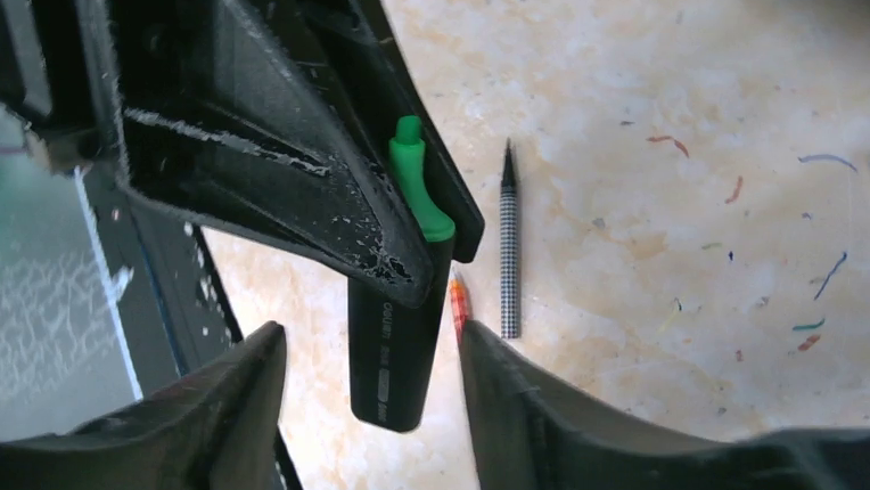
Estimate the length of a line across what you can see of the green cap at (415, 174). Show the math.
Actual size ≈ 2.9 cm
Edge pixels: (398, 120), (438, 241)
Apparent size = √((438 - 398)² + (241 - 120)²) = 127 px
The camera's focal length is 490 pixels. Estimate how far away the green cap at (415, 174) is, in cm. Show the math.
Depth = focal length · actual size / apparent size = 490 · 2.9 / 127 = 11.2 cm
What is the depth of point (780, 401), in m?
0.228
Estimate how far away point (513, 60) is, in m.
0.311
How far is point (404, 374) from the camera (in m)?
0.140
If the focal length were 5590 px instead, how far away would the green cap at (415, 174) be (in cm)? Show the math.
Depth = focal length · actual size / apparent size = 5590 · 2.9 / 127 = 127.6 cm
